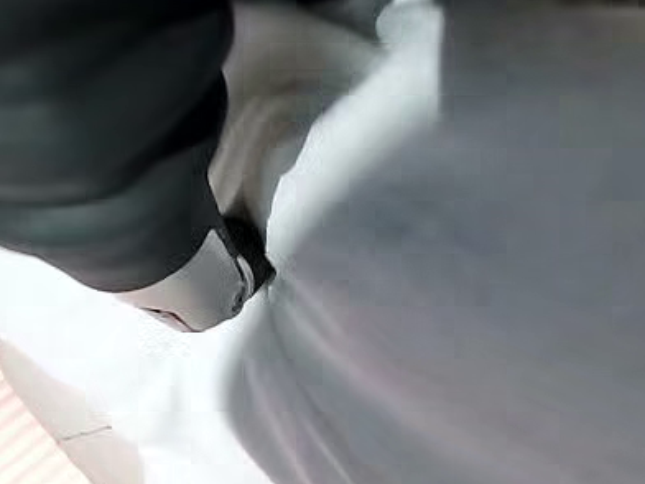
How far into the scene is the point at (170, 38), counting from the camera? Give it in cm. 7.0 cm
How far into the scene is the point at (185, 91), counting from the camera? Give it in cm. 7.4 cm
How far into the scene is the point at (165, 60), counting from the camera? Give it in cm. 7.0 cm
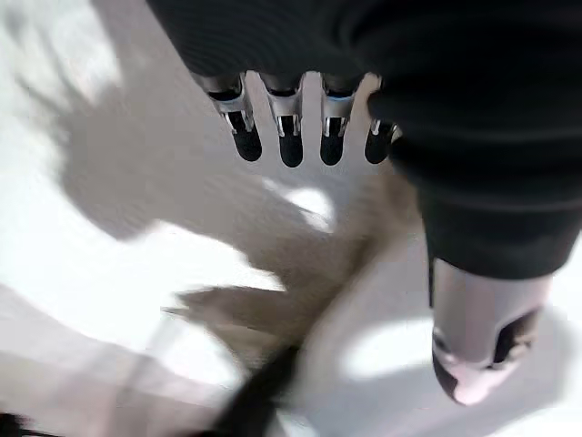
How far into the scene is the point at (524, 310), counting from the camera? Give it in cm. 7.4 cm
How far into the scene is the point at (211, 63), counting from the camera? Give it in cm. 8.1 cm
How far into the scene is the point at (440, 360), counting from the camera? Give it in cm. 9.9 cm
